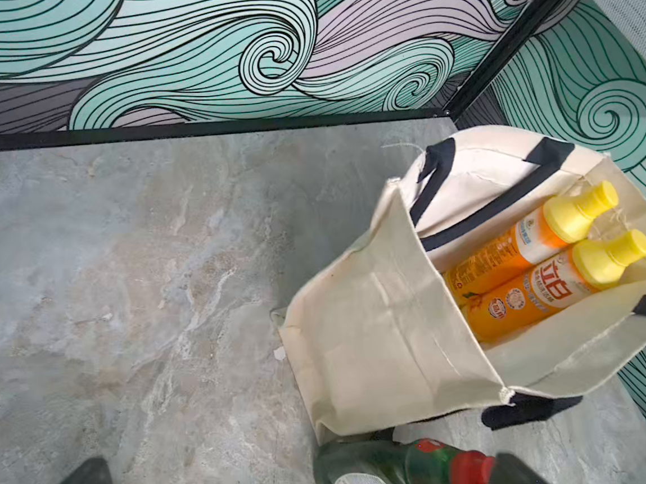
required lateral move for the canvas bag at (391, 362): right
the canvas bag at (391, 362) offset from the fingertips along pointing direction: 16.0 centimetres
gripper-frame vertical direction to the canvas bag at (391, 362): down
